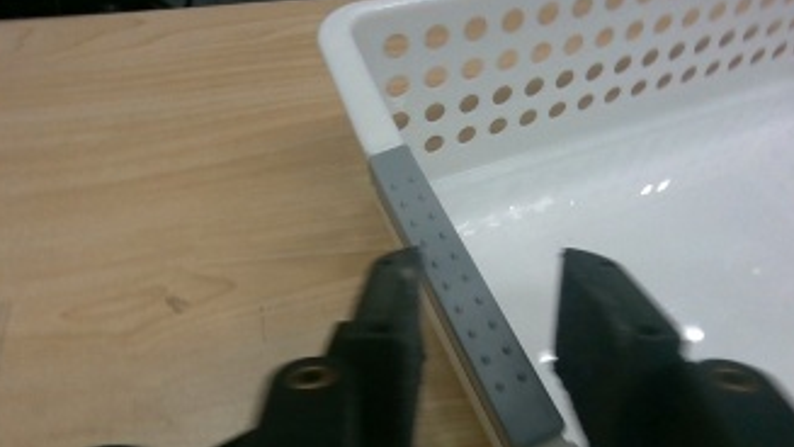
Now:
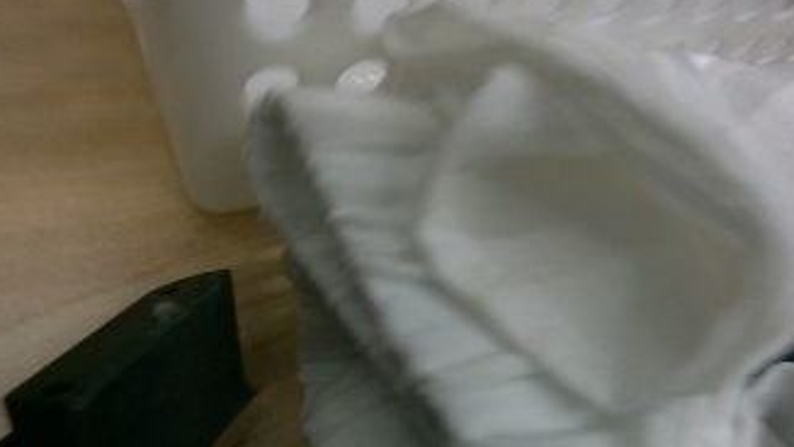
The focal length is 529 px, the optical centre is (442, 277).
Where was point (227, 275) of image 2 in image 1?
on the gripper
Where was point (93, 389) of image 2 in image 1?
on the gripper
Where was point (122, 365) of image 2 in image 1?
on the gripper
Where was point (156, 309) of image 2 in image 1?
on the gripper
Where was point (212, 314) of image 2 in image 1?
on the gripper
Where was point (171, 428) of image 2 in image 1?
on the gripper
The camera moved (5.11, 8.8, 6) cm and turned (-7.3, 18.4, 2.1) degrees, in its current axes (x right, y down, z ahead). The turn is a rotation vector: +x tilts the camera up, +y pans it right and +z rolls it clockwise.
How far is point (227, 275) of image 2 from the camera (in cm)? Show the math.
Match in image 1: it moves with the camera, so can't triangulate
Depth by eye ≈ 8.1 cm
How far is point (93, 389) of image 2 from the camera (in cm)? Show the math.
Match in image 1: it moves with the camera, so can't triangulate
Depth by eye ≈ 5.6 cm
